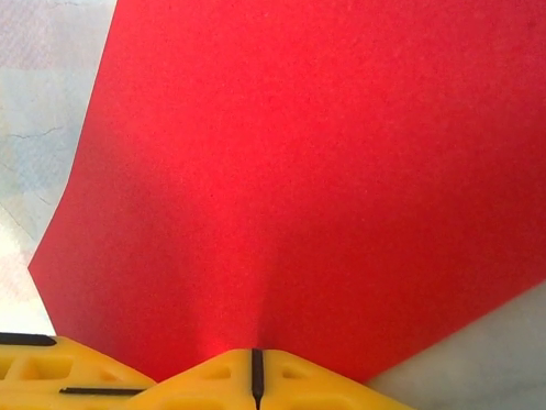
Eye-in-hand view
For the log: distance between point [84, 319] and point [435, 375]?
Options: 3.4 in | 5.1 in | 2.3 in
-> 5.1 in
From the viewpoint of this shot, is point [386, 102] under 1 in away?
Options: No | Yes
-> No
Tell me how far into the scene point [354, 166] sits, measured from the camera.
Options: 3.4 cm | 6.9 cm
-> 6.9 cm
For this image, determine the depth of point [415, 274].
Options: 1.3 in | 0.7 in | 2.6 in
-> 2.6 in
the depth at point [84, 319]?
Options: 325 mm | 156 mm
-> 156 mm
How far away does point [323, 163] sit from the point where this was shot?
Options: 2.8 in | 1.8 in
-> 2.8 in
